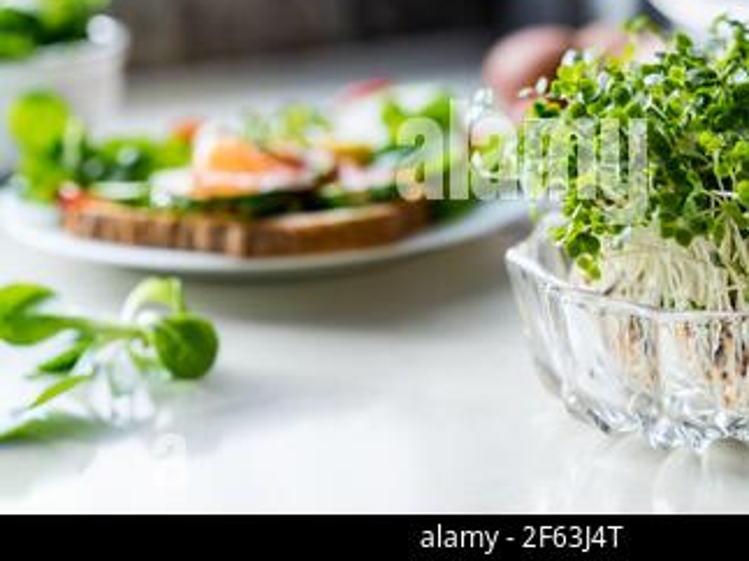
Q1. how long is the slice of toast bread actually, not in the image
Answer in centimeters. Leave out the unit.
A1. 12.3

Q2. Which is further into the scene, the ridged glass bowl located at <731, 355> or the slice of toast bread?
A2. slice of toast bread

